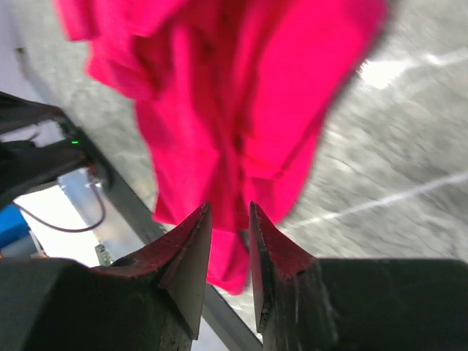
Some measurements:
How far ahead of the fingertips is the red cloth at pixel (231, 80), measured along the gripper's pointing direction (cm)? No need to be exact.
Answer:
9 centimetres
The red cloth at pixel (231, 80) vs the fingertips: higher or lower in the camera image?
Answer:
higher
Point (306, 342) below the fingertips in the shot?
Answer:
yes
